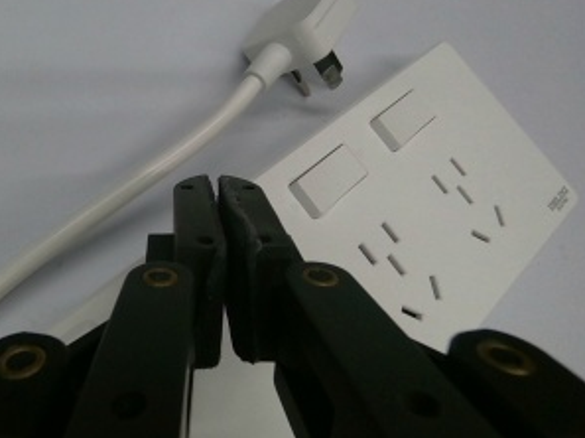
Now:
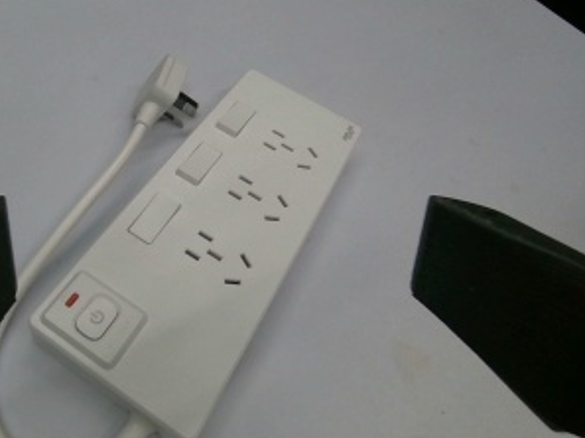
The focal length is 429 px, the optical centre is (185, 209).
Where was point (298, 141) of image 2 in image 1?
[483, 188]
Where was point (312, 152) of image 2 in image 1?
[498, 215]
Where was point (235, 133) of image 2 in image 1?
[396, 144]
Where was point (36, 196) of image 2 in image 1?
[61, 139]
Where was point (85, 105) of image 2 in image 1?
[177, 12]
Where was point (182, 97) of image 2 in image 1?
[330, 55]
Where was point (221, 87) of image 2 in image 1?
[379, 52]
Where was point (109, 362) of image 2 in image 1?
out of view
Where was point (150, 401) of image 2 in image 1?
out of view
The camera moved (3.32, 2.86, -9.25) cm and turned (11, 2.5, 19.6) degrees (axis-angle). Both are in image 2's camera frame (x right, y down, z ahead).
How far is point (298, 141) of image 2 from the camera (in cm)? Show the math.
Match in image 1: (483, 188)
Lens distortion: small
With the camera's turn undone = (483, 188) rotated by (-11, -2.5, -19.6) degrees = (443, 176)
Shift in x = 443 - 298 = 145 px
Pixels from centre = 443 - 185 = 258 px
Depth = (focal length * move right - pixels from centre * move ahead) / shift = (429 * 3.32 - 258 * (-9.25)) / 145 = (1424.28 - (-2386.5)) / 145 = 3810.78 / 145 = 26.3 cm
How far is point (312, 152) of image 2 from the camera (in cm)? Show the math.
Match in image 1: (498, 215)
Lens distortion: small
With the camera's turn undone = (498, 215) rotated by (-11, -2.5, -19.6) degrees = (468, 195)
Shift in x = 468 - 312 = 156 px
Pixels from centre = 468 - 185 = 283 px
Depth = (focal length * move right - pixels from centre * move ahead) / shift = (429 * 3.32 - 283 * (-9.25)) / 156 = (1424.28 - (-2617.75)) / 156 = 4042.03 / 156 = 25.9 cm
